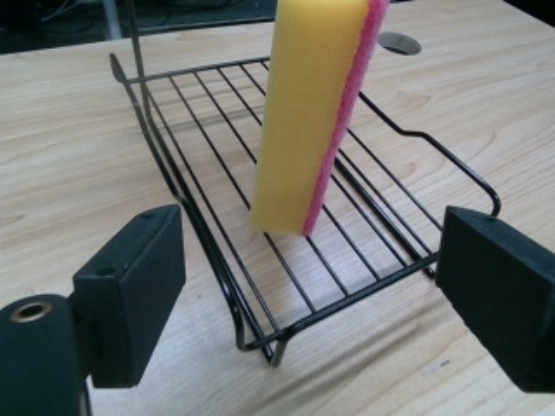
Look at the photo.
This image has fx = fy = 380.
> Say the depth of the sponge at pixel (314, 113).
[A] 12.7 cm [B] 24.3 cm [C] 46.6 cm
A
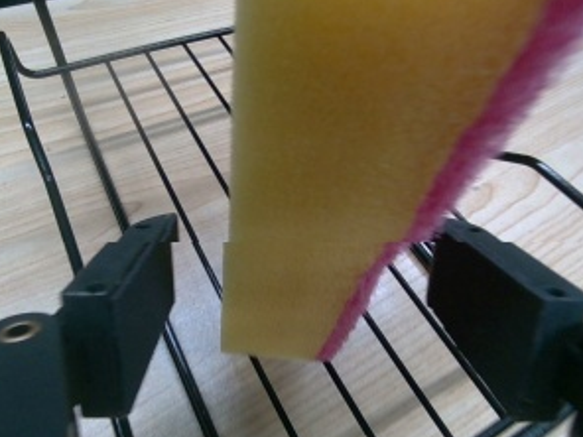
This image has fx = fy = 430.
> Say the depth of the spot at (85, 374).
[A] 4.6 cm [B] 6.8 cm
B
